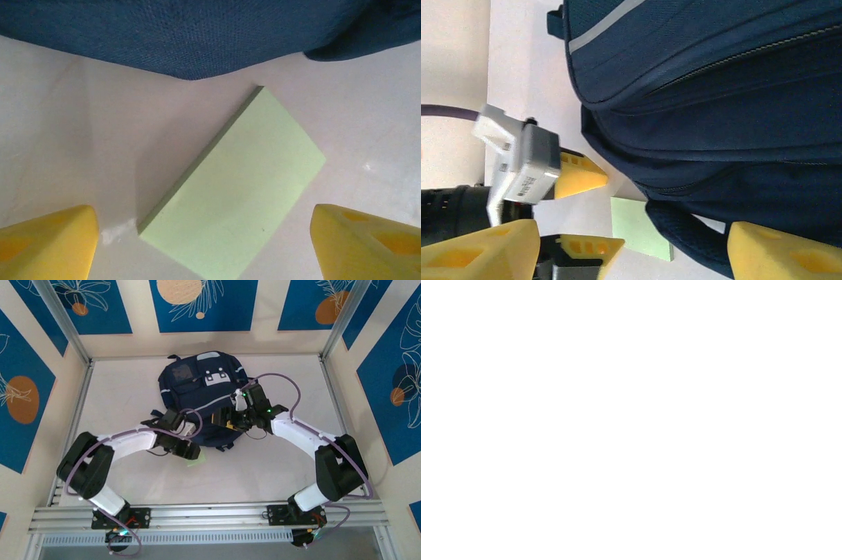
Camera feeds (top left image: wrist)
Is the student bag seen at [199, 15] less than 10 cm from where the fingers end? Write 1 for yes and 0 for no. 1
